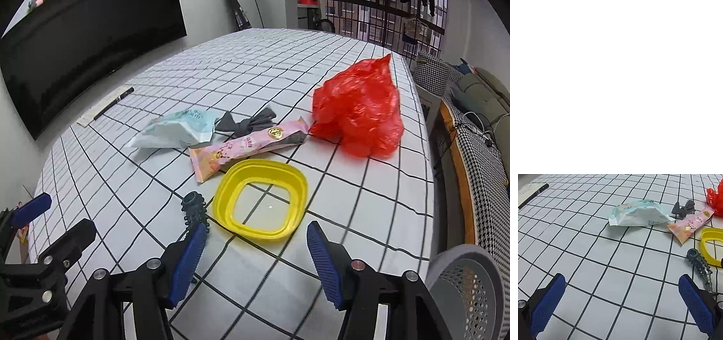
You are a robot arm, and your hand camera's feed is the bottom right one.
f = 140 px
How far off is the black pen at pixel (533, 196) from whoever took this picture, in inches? 13.8 in
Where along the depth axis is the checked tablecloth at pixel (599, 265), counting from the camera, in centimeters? 19.9 cm
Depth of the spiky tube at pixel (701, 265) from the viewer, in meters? 0.172 m
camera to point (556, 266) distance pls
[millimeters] 201 mm
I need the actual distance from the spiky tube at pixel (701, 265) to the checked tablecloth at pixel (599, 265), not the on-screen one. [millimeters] 141 mm
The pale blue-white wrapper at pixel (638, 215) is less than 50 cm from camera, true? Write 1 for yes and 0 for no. 1
